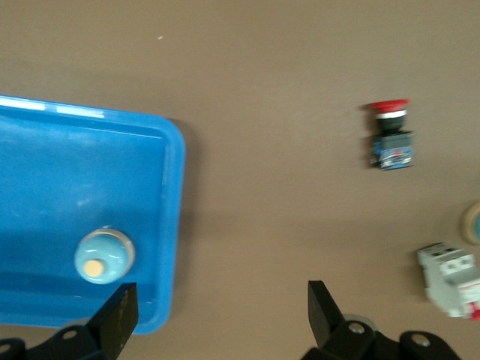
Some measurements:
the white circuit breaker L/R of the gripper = right
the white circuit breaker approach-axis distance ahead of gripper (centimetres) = 16.5
